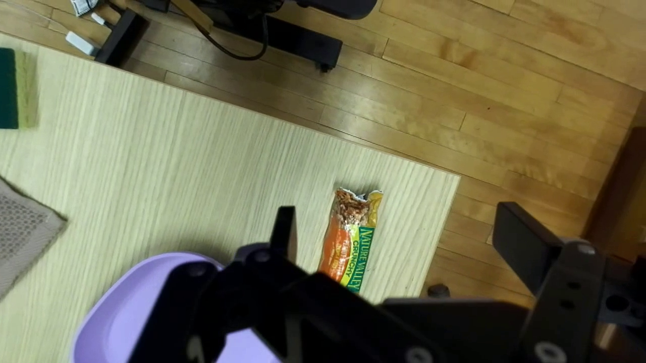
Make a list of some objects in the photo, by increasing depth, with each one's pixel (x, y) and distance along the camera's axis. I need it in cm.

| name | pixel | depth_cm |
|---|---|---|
| green yellow sponge | [14, 111] | 32.6 |
| gray cloth | [27, 226] | 35.0 |
| purple plastic bowl | [109, 333] | 37.0 |
| white power adapter | [86, 46] | 94.3 |

